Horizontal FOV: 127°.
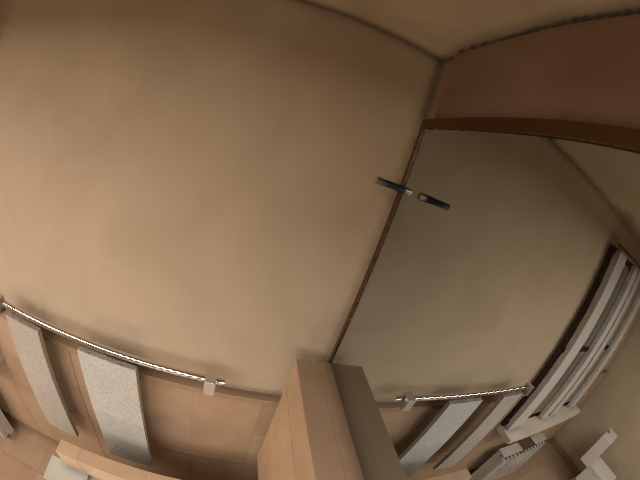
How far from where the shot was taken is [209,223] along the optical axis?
820 millimetres

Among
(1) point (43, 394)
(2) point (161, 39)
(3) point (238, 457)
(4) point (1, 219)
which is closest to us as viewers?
(2) point (161, 39)

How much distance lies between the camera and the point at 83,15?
0.499 meters

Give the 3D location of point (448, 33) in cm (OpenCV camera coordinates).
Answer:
(33.5, -53.8, 56.9)

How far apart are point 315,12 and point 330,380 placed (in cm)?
112.8

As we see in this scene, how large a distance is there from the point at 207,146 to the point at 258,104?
0.184 meters

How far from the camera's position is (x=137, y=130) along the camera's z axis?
0.686 meters

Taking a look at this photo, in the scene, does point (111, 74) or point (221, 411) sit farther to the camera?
point (221, 411)

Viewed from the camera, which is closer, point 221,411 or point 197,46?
point 197,46

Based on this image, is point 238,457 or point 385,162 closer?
point 385,162

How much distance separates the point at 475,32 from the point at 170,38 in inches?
32.02

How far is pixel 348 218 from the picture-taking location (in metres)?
0.884

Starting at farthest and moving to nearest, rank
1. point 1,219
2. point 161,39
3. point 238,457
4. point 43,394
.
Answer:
point 238,457, point 43,394, point 1,219, point 161,39

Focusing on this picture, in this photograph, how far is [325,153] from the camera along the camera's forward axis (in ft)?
2.641

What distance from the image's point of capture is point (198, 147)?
740mm

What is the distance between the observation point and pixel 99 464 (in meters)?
0.650

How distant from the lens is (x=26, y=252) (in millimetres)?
718

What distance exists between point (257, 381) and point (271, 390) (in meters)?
0.081

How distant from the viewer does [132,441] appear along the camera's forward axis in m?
0.930

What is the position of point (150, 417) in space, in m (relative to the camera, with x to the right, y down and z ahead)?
(-0.812, 0.851, 1.040)

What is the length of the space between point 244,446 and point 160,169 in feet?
4.408

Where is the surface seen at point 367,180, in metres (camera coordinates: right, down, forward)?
(0.143, -0.179, 0.852)

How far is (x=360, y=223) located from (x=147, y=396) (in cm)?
115.8
